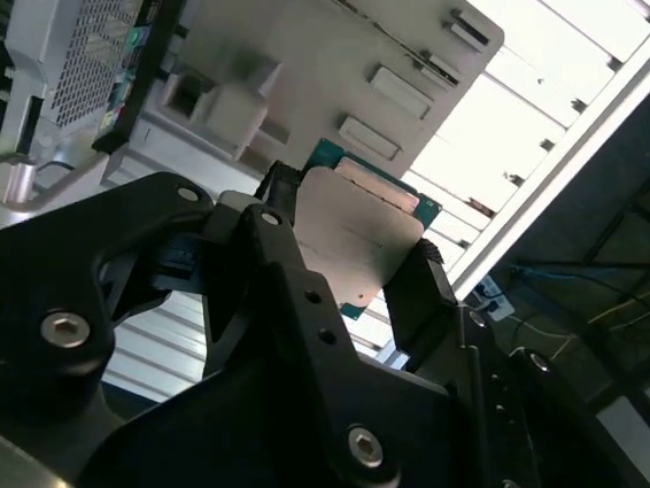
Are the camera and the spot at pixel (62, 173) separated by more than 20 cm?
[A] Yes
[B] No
A
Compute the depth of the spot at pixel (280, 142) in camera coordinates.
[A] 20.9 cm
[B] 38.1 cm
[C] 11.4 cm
B
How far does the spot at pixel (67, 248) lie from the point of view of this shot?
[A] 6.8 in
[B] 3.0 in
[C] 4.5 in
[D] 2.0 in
B
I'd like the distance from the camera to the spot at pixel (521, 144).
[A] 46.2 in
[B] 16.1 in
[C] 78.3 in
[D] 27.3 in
B
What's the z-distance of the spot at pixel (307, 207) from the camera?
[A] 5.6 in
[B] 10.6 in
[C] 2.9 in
A
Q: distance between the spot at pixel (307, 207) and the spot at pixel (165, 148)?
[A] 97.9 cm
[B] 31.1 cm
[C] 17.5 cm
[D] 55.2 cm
B
